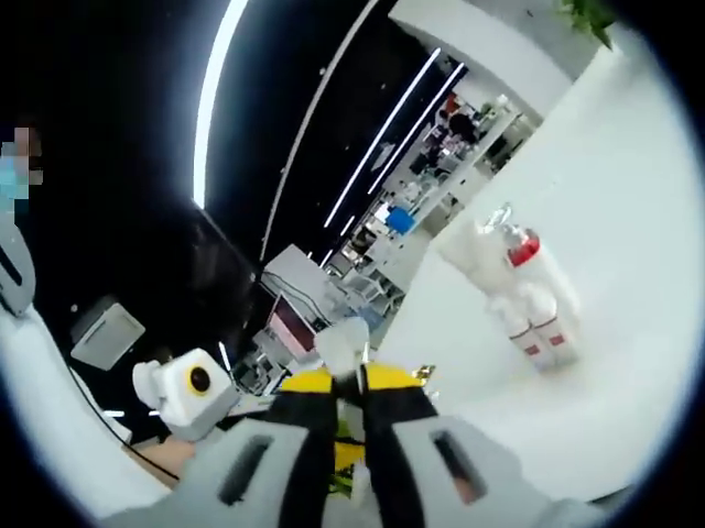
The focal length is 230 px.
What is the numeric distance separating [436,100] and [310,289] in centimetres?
518.6

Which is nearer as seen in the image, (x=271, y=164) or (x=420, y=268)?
(x=420, y=268)

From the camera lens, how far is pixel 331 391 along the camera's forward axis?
89 millimetres

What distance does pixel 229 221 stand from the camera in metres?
2.99

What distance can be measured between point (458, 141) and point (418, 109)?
1842 mm

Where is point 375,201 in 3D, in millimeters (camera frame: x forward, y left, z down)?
(5621, -607, -1520)

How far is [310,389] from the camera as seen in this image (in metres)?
0.09

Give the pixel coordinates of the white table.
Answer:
(628,220)

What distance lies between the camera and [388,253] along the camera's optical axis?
3129 mm

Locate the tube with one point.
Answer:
(344, 341)

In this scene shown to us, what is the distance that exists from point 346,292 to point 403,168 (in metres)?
3.33

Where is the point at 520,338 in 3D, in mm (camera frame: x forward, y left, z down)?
(165, -159, 71)

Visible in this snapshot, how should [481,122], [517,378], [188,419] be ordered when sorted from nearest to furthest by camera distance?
[188,419]
[517,378]
[481,122]

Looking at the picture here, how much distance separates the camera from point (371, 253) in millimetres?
3400

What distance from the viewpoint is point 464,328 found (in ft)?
1.31

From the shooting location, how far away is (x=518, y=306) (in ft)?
0.53

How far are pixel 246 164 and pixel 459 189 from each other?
2.45m

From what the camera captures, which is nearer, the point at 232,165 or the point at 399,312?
the point at 399,312

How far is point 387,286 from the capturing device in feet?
11.80
